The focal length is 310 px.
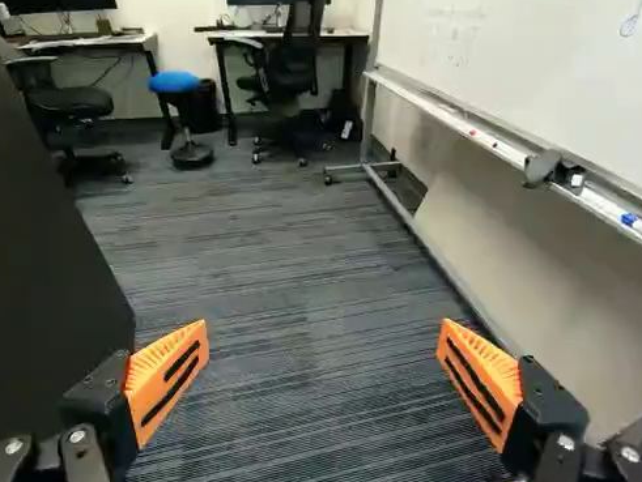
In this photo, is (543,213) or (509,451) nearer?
(509,451)

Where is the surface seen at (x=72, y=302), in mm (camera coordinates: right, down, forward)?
(-614, 152, 740)

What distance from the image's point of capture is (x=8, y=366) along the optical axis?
46.9 centimetres

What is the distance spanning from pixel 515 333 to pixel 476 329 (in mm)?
158

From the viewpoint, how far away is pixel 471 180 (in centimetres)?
133.2

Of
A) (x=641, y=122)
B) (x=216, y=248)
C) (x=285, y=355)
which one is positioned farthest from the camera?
(x=216, y=248)

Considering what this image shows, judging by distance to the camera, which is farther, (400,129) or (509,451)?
(400,129)

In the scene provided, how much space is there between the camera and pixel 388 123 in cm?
243.8

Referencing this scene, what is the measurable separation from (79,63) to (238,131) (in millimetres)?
1415

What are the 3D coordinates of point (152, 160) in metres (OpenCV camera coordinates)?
(-1.376, -0.655, 2.532)

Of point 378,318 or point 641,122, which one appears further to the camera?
point 378,318

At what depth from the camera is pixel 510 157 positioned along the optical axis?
0.88 metres

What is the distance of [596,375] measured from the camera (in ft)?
2.78

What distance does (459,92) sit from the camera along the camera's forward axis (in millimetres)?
1160

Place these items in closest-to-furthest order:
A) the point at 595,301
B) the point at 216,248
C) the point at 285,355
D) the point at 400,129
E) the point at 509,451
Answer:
the point at 509,451
the point at 595,301
the point at 285,355
the point at 216,248
the point at 400,129

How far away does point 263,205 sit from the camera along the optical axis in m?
1.98

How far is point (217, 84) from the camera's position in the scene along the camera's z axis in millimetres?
3027

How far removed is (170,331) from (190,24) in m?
2.72

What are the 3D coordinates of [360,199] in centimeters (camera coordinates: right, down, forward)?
(25.1, -27.1, 206.5)

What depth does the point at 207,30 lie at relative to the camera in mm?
2575

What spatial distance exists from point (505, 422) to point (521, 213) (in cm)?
114.2

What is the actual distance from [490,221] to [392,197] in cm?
69.6

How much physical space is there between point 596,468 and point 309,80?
8.352ft
